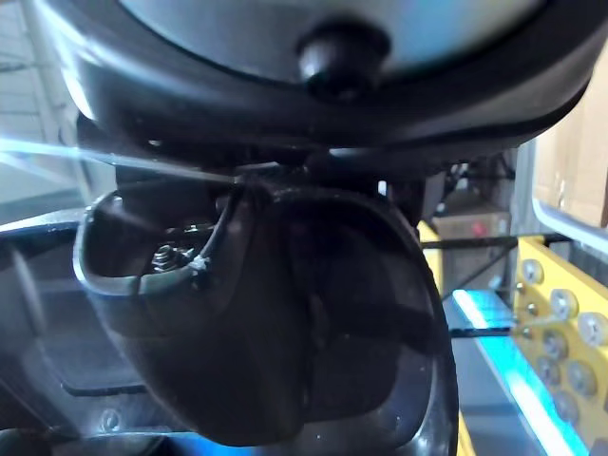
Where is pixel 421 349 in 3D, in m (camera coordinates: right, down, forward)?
(0.035, 0.037, 0.091)

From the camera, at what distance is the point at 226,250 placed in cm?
6.2

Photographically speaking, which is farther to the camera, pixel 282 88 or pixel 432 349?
pixel 432 349

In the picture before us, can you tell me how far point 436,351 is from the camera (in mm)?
90

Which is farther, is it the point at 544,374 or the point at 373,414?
the point at 544,374

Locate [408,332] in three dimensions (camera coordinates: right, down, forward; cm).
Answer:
(3.1, 3.2, 9.1)

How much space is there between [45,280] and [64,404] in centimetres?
5.9

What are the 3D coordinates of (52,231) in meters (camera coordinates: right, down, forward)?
(-0.101, -0.001, 0.112)

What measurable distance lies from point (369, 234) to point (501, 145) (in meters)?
0.04

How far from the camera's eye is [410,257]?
0.285 feet

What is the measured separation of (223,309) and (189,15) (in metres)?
0.05

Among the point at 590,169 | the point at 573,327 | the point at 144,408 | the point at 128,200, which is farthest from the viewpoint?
the point at 573,327

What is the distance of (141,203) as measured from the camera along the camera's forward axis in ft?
0.24

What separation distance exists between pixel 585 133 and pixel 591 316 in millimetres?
601

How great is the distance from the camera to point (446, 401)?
0.09m

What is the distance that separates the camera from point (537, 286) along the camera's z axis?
88.4cm

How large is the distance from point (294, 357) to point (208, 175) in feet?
0.18

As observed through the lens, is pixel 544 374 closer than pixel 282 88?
No

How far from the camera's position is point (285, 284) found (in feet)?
0.26

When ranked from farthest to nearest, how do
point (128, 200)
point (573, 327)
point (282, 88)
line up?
point (573, 327) > point (128, 200) > point (282, 88)

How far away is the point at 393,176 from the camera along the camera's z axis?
7.1cm

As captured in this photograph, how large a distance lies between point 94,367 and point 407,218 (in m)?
0.14

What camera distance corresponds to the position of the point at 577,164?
1.240 ft
